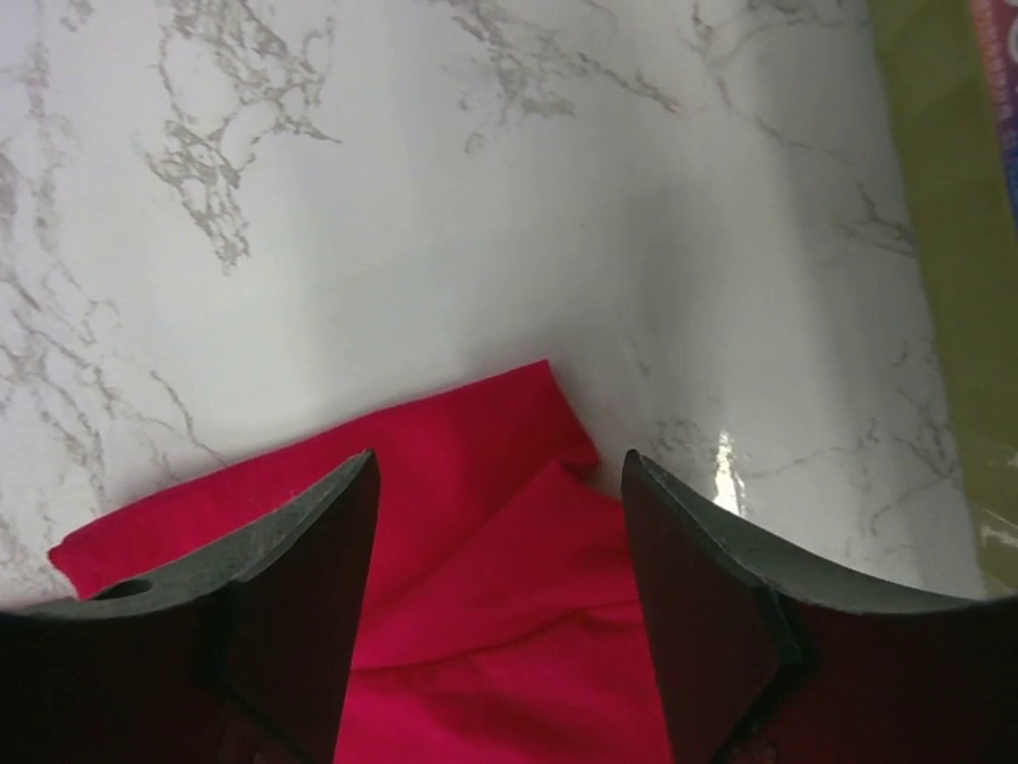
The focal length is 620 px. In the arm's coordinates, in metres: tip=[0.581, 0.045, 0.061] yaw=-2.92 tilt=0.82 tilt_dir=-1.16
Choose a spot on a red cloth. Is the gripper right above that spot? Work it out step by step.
Red cloth: at (500, 653)
Going straight down, the gripper lands at: (523, 446)
Error right in the picture ≈ -0.007 m
Error up in the picture ≈ -0.065 m
Picture right, in the arm's axes = (cos(yaw), sin(yaw)) = (cos(-2.92), sin(-2.92)) = (-0.976, -0.220)
Picture up, in the arm's axes = (-sin(yaw), cos(yaw)) = (0.220, -0.976)
Move = error right × picture right + error up × picture up = -0.007 × (-0.976, -0.220) + (-0.065) × (0.220, -0.976) = (-0.007, 0.065) m
Target = tip + move = (0.581, 0.045) + (-0.007, 0.065) = (0.574, 0.110) m
Distance to move = √((-0.007)² + 0.065²) = 0.065 m
Lined up (within 0.02 m)? 0.065 ≥ 0.02, so no
